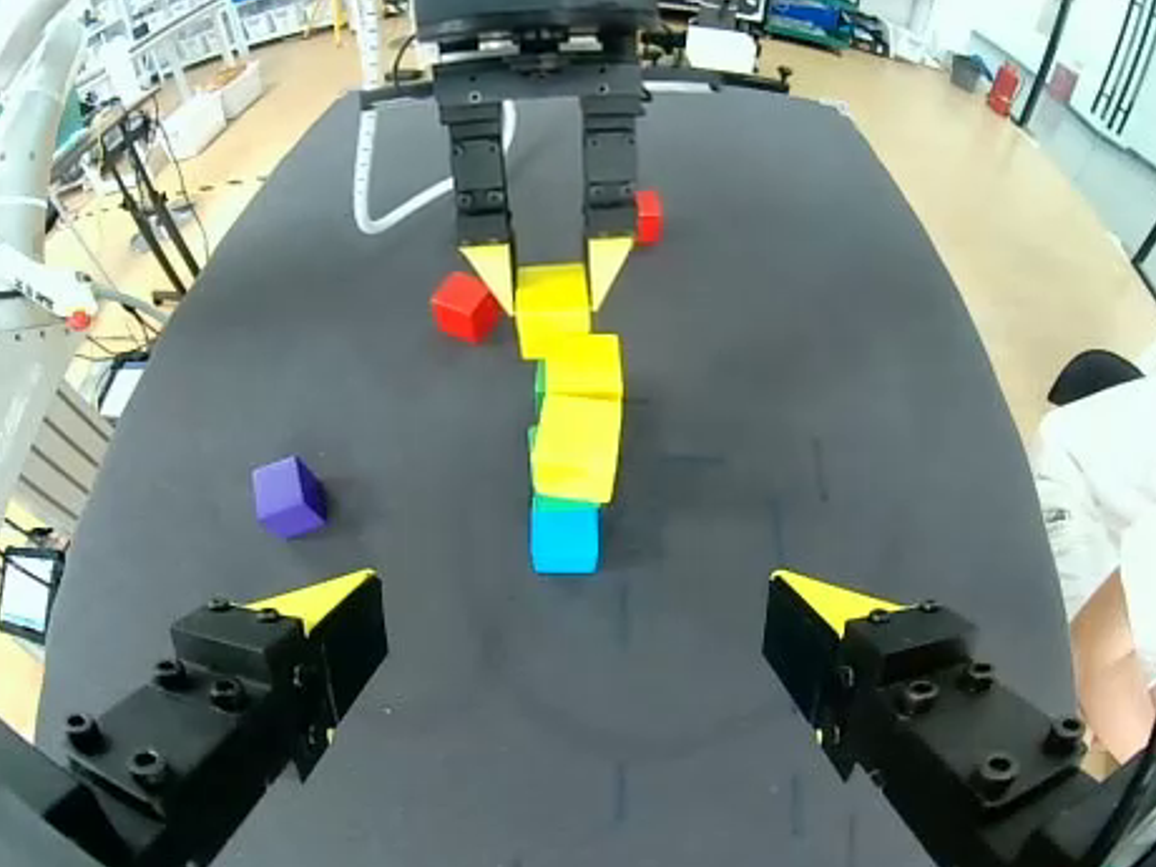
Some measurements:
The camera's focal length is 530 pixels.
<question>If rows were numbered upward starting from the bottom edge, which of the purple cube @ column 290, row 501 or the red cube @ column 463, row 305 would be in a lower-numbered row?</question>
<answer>the purple cube</answer>
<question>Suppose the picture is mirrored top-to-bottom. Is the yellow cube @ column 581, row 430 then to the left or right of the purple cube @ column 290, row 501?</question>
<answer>right</answer>
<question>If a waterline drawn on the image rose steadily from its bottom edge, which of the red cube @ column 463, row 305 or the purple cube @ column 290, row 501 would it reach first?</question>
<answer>the purple cube</answer>
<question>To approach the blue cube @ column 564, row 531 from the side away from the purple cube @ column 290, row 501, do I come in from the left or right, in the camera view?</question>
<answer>right</answer>
